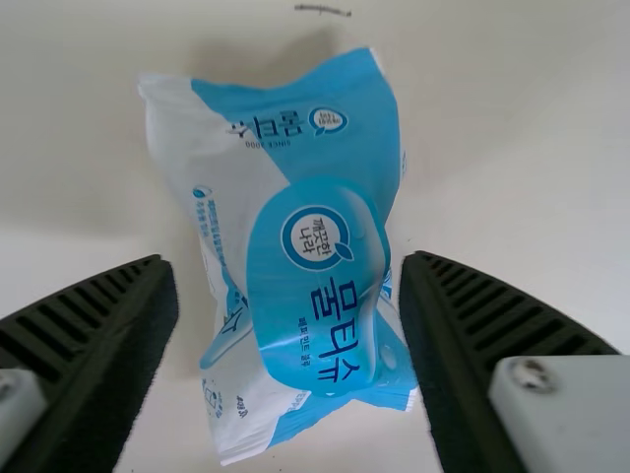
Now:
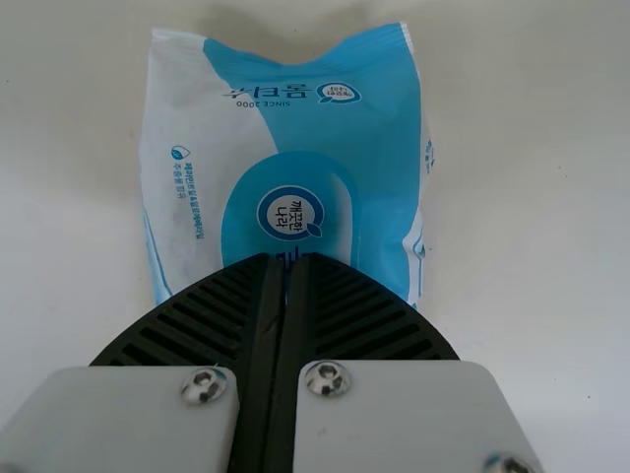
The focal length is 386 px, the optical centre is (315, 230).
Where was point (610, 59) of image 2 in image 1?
[538, 62]
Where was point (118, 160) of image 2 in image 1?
[112, 199]
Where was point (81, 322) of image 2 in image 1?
hidden
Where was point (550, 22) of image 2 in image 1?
[487, 35]
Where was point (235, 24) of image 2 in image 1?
[214, 59]
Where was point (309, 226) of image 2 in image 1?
moved
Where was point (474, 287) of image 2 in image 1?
hidden
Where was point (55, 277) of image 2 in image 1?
hidden
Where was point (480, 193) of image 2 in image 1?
[449, 187]
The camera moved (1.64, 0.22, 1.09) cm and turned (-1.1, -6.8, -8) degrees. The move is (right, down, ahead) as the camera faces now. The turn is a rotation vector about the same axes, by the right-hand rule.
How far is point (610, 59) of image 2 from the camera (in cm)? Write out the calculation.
Match in image 1: (538, 62)
Lens distortion: small
With the camera's turn undone = (538, 62) rotated by (1.1, 6.8, 8) degrees = (631, 78)
Parallax in x = 631 - 610 = 21 px
Pixels from centre = 631 - 315 = 316 px
Depth = (focal length × move right - pixels from centre × move ahead) / parallax = (386 × 1.64 - 316 × 1.09) / 21 = (633.04 - 344.44) / 21 = 288.6 / 21 = 13.7 cm
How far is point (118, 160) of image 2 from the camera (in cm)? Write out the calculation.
Match in image 1: (112, 199)
Lens distortion: small
With the camera's turn undone = (112, 199) rotated by (1.1, 6.8, 8) degrees = (173, 170)
Parallax in x = 173 - 118 = 55 px
Pixels from centre = 173 - 315 = -142 px
Depth = (focal length × move right - pixels from centre × move ahead) / parallax = (386 × 1.64 - (-142) × 1.09) / 55 = (633.04 - (-154.78)) / 55 = 787.82 / 55 = 14.3 cm
